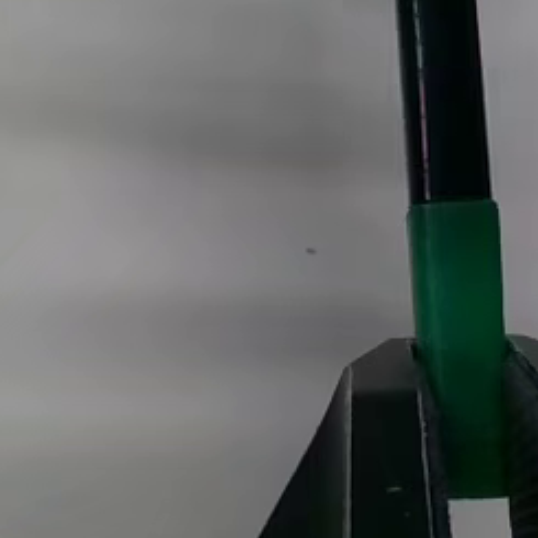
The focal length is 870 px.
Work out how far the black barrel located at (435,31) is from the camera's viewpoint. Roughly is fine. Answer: 10 centimetres
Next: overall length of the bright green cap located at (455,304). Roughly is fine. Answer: 3 centimetres
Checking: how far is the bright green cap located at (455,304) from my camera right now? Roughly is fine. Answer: 9 centimetres
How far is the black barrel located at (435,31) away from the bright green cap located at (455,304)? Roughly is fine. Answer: 3 centimetres
